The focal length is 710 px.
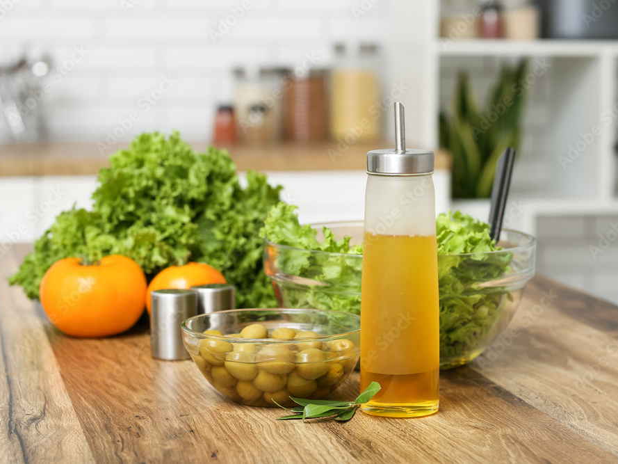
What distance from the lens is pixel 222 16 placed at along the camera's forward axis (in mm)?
2873

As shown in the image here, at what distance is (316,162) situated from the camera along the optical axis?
7.63 ft

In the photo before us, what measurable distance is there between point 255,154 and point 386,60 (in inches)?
35.6

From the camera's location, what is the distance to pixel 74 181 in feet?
7.30

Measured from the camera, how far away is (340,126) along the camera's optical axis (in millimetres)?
2772

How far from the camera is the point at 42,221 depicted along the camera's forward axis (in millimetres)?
2232

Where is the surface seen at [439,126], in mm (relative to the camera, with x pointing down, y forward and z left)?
(-390, 2645, -486)

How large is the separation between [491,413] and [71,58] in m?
2.53

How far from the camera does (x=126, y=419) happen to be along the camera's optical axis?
685 millimetres

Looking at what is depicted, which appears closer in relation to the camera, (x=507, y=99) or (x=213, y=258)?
(x=213, y=258)

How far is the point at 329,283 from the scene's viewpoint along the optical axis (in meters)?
0.81

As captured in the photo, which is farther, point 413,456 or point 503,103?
point 503,103

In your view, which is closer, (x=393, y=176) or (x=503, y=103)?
(x=393, y=176)

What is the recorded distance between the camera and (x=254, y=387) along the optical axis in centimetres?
70

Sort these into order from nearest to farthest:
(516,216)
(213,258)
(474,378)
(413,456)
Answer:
(413,456) < (474,378) < (213,258) < (516,216)

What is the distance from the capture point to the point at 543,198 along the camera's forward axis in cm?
266

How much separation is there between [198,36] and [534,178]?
1499mm

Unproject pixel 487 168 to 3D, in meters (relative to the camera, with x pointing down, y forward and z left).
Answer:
(-0.23, 2.56, -0.64)

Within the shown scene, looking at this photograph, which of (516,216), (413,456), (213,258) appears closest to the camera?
(413,456)

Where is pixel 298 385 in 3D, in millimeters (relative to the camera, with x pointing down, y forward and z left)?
(148, 693, 10)

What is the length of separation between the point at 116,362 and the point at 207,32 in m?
2.23

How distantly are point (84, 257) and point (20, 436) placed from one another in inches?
14.5

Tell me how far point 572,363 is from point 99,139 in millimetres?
2329
